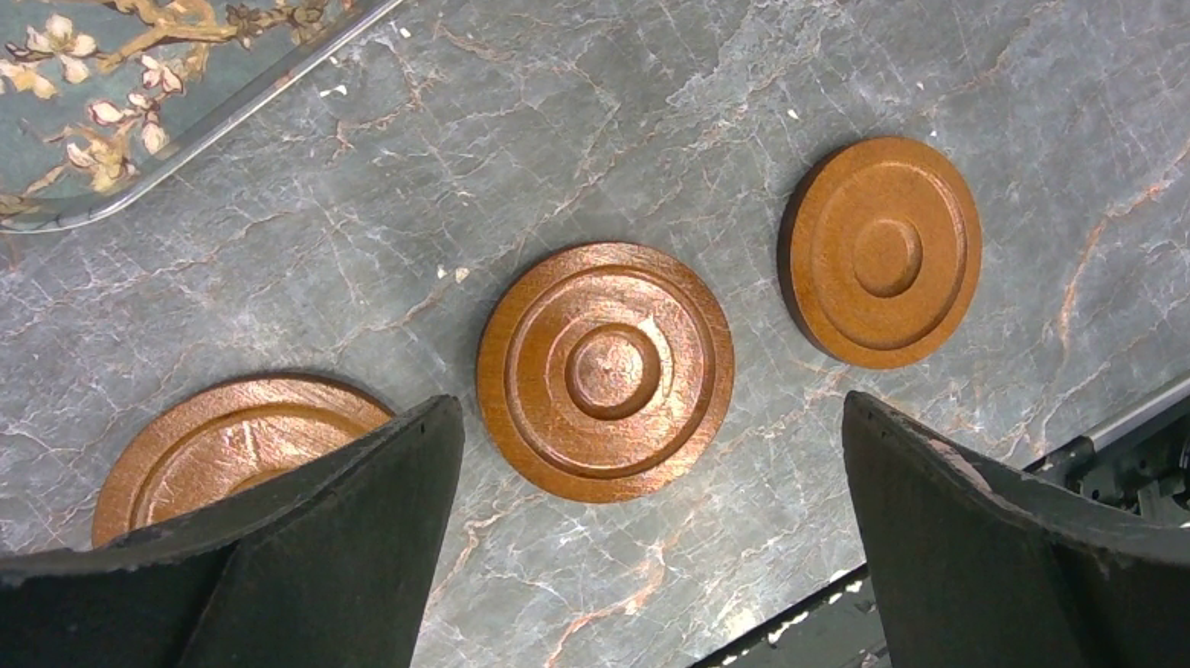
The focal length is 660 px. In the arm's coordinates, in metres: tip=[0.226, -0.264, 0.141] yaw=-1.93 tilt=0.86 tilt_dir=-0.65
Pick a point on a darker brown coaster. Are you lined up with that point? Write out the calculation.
Darker brown coaster: at (604, 365)
Spot straight below the gripper: (554, 352)
Offset right in the image ≈ 0.021 m
Offset up in the image ≈ -0.006 m
Image right, in the arm's axes = (cos(yaw), sin(yaw)) = (cos(-1.93), sin(-1.93)) = (-0.352, -0.936)
Image up, in the arm's axes = (-sin(yaw), cos(yaw)) = (0.936, -0.352)
Move = offset right × image right + offset up × image up = 0.021 × (-0.352, -0.936) + (-0.006) × (0.936, -0.352) = (-0.013, -0.018) m
Goal = tip + move = (0.226, -0.264) + (-0.013, -0.018) = (0.213, -0.282) m
Length of the move = √((-0.013)² + (-0.018)²) = 0.022 m
Lined up (within 0.02 m)? 0.022 ≥ 0.02, so no
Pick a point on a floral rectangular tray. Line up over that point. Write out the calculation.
Floral rectangular tray: at (154, 41)
Spot straight below the gripper: (554, 352)
Offset right in the image ≈ -0.131 m
Offset up in the image ≈ 0.109 m
Image right, in the arm's axes = (cos(yaw), sin(yaw)) = (cos(-1.93), sin(-1.93)) = (-0.352, -0.936)
Image up, in the arm's axes = (-sin(yaw), cos(yaw)) = (0.936, -0.352)
Move = offset right × image right + offset up × image up = -0.131 × (-0.352, -0.936) + 0.109 × (0.936, -0.352) = (0.148, 0.084) m
Goal = tip + move = (0.226, -0.264) + (0.148, 0.084) = (0.374, -0.180) m
Length of the move = √(0.148² + 0.084²) = 0.170 m
Lined up before moving (within 0.02 m)? 0.170 ≥ 0.02, so no
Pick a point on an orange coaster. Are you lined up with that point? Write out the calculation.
Orange coaster: at (258, 426)
Spot straight below the gripper: (554, 352)
Offset right in the image ≈ -0.107 m
Offset up in the image ≈ -0.021 m
Image right, in the arm's axes = (cos(yaw), sin(yaw)) = (cos(-1.93), sin(-1.93)) = (-0.352, -0.936)
Image up, in the arm's axes = (-sin(yaw), cos(yaw)) = (0.936, -0.352)
Move = offset right × image right + offset up × image up = -0.107 × (-0.352, -0.936) + (-0.021) × (0.936, -0.352) = (0.018, 0.108) m
Goal = tip + move = (0.226, -0.264) + (0.018, 0.108) = (0.244, -0.156) m
Length of the move = √(0.018² + 0.108²) = 0.109 m
Lined up (within 0.02 m)? 0.109 ≥ 0.02, so no
